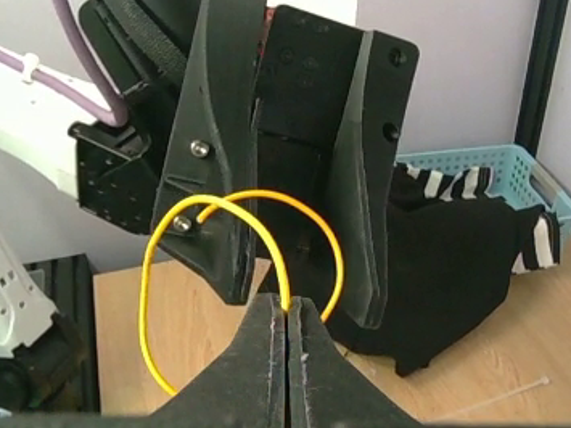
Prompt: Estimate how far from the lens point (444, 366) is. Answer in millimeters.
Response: 741 mm

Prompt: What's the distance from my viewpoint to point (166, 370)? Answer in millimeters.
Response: 757 mm

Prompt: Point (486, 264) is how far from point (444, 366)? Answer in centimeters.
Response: 13.9 cm

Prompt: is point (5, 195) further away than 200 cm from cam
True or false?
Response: false

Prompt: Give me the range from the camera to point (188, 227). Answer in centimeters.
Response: 22.2 cm

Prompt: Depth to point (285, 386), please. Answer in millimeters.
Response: 92 mm

